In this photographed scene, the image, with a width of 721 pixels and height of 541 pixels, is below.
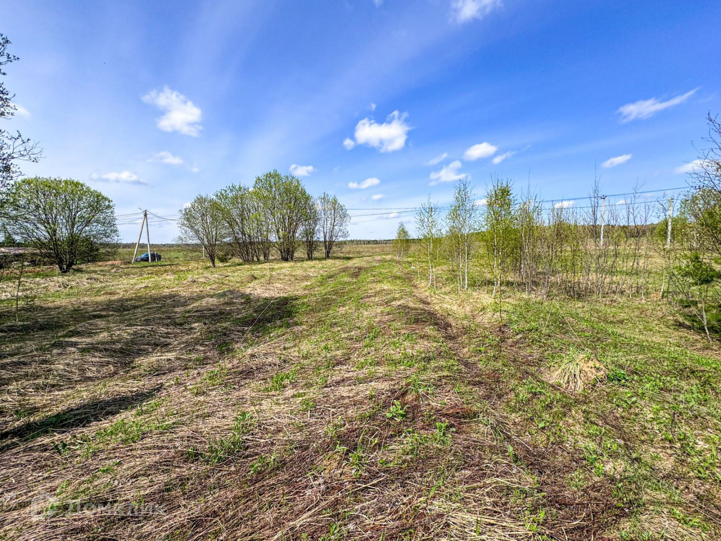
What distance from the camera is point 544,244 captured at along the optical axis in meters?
11.8

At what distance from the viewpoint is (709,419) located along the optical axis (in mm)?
3580

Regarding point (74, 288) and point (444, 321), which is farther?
point (74, 288)

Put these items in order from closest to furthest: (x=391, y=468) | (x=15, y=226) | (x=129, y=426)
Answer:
(x=391, y=468), (x=129, y=426), (x=15, y=226)

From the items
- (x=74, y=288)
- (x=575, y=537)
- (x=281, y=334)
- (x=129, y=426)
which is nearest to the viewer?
(x=575, y=537)

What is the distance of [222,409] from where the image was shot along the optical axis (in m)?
3.94

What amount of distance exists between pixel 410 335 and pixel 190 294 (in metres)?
10.6

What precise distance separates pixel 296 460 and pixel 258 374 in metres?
2.48

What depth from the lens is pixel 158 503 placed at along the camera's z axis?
245 centimetres

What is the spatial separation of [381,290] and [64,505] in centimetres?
1074

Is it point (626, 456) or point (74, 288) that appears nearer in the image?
point (626, 456)

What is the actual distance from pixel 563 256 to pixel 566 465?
1158cm

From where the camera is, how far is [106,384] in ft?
15.3

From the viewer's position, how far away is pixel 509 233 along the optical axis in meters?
11.6

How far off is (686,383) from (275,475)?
6313 millimetres

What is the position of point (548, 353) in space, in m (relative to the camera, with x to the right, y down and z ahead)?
(3.87, 1.70, 5.63)

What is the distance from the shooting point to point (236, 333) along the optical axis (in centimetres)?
747

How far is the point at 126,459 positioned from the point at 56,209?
27.6 metres

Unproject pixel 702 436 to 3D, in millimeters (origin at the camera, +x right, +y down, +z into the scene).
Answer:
(4116, 1990, 3293)

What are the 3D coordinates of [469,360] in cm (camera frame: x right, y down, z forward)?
(219, 181, 547)

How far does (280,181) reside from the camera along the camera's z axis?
3150 cm

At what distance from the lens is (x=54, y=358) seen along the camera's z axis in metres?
5.39

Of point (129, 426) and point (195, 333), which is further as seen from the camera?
point (195, 333)
